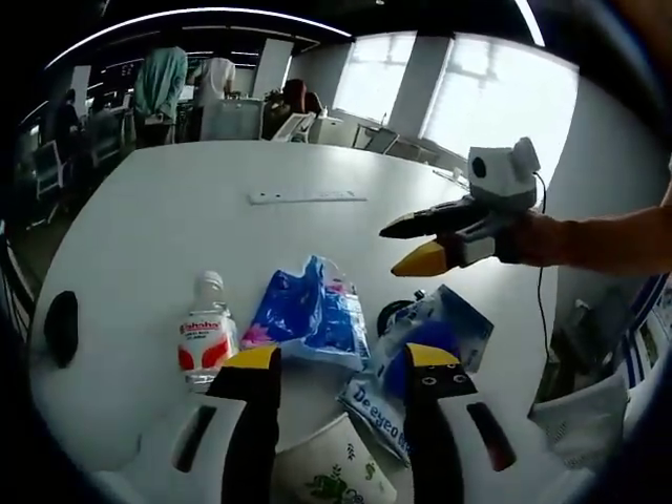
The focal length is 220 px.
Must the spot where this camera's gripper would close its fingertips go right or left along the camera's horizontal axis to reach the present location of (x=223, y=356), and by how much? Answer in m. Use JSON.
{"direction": "left", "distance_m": 0.082}

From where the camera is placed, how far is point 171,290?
20.4 centimetres

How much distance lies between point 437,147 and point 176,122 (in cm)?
353.9

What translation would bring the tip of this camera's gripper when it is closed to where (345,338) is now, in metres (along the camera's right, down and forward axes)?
(0.006, 0.029, 0.066)

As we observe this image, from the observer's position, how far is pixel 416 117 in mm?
2468

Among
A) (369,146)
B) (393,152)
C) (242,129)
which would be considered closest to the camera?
(242,129)

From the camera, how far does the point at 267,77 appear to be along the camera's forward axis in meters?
4.00

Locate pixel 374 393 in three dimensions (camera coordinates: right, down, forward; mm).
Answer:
(28, 124, 163)

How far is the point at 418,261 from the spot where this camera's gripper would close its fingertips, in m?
0.10

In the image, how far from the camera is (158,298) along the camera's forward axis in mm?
187

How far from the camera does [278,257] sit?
0.30 metres

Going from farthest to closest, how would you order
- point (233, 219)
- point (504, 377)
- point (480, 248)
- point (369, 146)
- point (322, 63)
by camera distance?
1. point (322, 63)
2. point (369, 146)
3. point (233, 219)
4. point (504, 377)
5. point (480, 248)

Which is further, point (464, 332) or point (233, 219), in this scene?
point (233, 219)

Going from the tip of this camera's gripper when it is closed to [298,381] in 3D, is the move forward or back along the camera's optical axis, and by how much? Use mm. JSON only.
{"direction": "forward", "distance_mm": 52}

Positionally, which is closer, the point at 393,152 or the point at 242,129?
the point at 242,129

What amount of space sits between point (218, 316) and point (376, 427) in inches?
6.06

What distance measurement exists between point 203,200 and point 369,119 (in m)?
3.57

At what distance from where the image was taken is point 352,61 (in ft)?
10.42

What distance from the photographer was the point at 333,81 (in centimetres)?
363.8

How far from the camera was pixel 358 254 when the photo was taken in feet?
1.18

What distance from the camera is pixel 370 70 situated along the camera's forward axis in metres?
2.94

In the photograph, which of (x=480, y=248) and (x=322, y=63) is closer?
(x=480, y=248)

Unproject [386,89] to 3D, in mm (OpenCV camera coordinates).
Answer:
(716, -2567, 2798)

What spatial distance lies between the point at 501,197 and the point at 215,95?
2.64m

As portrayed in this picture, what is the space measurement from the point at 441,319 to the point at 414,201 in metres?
0.50

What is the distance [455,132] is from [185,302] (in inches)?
114.67

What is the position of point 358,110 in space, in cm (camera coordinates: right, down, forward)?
(29.6, -250.1, 338.5)
